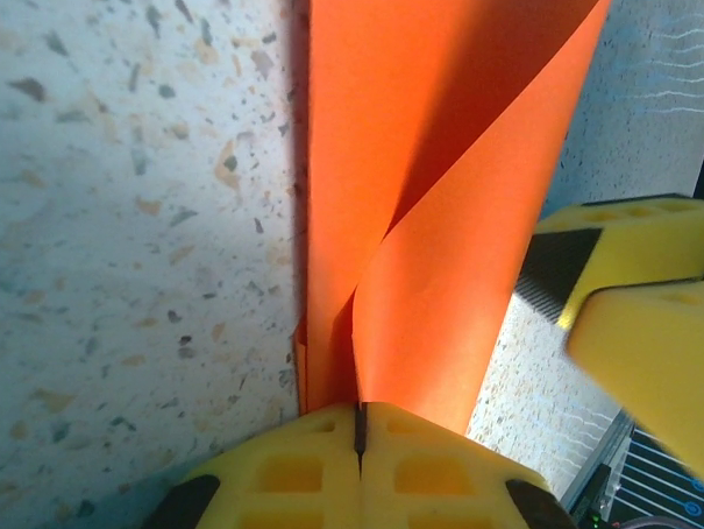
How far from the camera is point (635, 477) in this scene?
0.63 m

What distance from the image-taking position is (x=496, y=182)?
0.10 m

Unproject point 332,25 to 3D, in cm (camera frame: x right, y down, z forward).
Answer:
(-0.3, -3.4, 6.5)

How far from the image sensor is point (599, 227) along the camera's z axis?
0.12 meters

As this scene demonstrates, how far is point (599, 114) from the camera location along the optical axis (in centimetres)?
17.6

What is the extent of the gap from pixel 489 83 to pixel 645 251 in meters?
0.07

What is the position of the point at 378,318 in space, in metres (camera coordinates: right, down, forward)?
(0.005, 0.011, 0.089)

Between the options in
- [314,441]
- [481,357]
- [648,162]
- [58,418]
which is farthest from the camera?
[648,162]

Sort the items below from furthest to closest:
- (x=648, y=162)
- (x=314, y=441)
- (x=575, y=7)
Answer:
(x=648, y=162), (x=575, y=7), (x=314, y=441)

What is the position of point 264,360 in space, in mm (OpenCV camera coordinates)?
(-14, 16, 74)

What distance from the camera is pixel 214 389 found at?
68mm

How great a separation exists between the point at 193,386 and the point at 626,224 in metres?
0.11

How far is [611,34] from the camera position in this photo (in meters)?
0.17

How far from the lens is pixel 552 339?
20.3cm

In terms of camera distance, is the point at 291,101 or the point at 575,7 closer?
the point at 291,101

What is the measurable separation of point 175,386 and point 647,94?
264 millimetres

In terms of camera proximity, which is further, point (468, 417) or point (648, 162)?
point (648, 162)

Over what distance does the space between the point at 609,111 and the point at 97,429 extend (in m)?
0.21

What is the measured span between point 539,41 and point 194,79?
2.94 inches

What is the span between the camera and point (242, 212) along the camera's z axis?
0.211ft

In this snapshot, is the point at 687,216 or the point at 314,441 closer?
the point at 314,441

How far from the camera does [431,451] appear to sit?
0.231 ft

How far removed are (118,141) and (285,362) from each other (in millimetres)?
44
